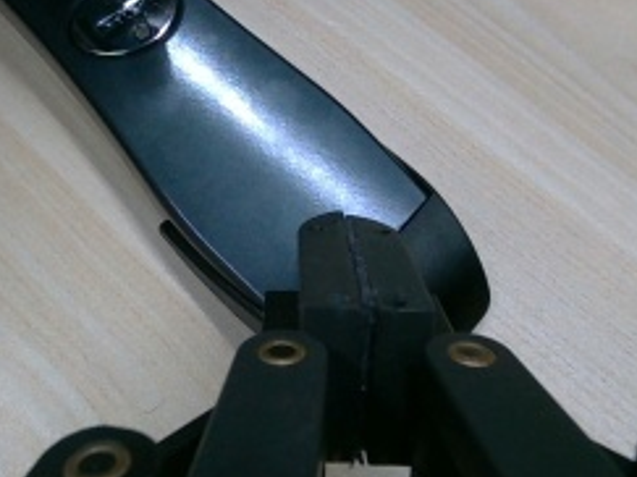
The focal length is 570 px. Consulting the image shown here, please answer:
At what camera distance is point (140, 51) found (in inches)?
5.22

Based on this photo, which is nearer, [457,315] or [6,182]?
[457,315]

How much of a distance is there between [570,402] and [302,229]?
0.068 meters

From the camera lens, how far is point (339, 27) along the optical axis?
0.159 m

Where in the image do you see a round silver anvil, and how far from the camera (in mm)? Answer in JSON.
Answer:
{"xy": [127, 17], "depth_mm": 135}

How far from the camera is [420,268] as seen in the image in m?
0.099

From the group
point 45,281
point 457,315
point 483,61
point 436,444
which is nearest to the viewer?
point 436,444

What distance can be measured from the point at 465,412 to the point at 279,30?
0.126 m

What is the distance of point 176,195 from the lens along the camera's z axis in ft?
0.392

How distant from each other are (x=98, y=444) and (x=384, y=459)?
0.038m

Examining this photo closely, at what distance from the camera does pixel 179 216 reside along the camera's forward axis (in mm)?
118

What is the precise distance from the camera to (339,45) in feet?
0.515

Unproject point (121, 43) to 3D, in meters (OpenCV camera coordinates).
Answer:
(-0.047, -0.047, 0.133)

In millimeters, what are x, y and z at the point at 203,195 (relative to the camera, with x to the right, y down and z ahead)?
(-25, -9, 120)

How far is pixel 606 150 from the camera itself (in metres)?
0.150

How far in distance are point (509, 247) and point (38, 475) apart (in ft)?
0.368

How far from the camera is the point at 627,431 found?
4.83 inches

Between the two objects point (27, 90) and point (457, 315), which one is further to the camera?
point (27, 90)
